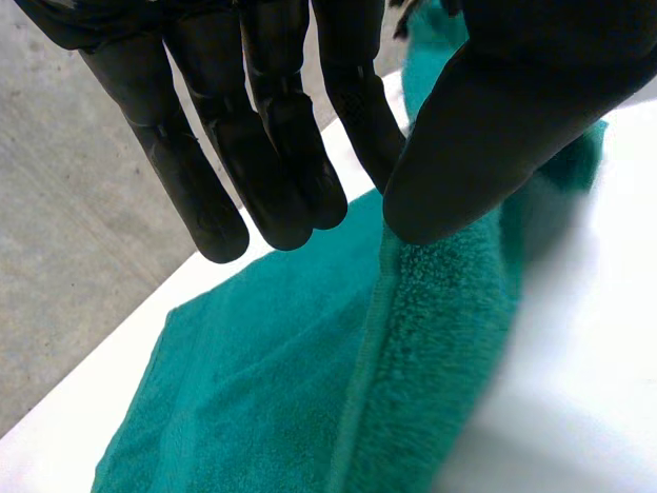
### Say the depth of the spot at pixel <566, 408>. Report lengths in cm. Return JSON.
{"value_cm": 17.1}

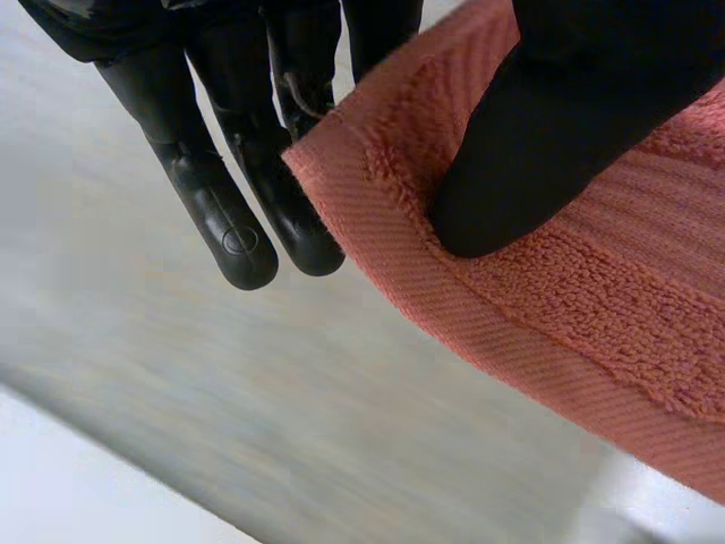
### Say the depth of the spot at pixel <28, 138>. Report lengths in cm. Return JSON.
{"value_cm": 59.2}

